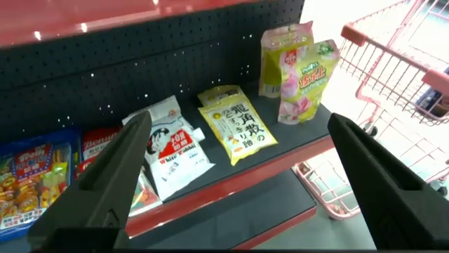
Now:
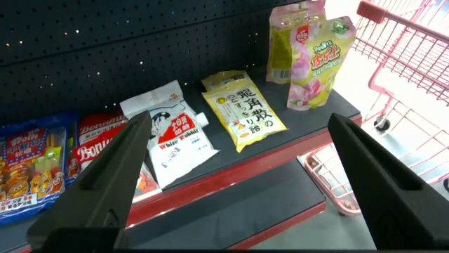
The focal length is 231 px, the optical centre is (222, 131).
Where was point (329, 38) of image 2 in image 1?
[315, 59]
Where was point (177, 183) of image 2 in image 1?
[176, 195]
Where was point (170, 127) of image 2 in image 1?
[169, 143]
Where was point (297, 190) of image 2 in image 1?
[289, 195]
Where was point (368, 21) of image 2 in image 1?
[351, 42]
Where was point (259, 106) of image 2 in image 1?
[252, 121]
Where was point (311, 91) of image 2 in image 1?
[299, 107]
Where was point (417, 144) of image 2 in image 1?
[403, 149]
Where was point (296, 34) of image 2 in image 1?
[285, 57]
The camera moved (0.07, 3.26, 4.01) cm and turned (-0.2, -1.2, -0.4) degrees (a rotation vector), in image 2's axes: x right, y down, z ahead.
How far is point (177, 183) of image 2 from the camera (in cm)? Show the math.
Same point in image 1: (176, 195)
Lens distortion: small
Without the rotation = (176, 195) rotated by (0.2, 1.2, 0.4) degrees = (181, 194)
Disparity in y = 194 - 183 = 11 px
Pixels from centre = 194 - 131 = 63 px
Depth = (focal length × move down - pixels from centre × move ahead) / disparity = (231 × 3.26 - 63 × 4.01) / 11 = (753.06 - 252.63) / 11 = 500.43 / 11 = 45.5 cm
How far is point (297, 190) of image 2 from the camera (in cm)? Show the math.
Same point in image 1: (289, 195)
Lens distortion: small
Without the rotation = (289, 195) rotated by (0.2, 1.2, 0.4) degrees = (294, 195)
Disparity in y = 195 - 190 = 5 px, too small to triangulate
Estimated depth ≈ 86.1 cm
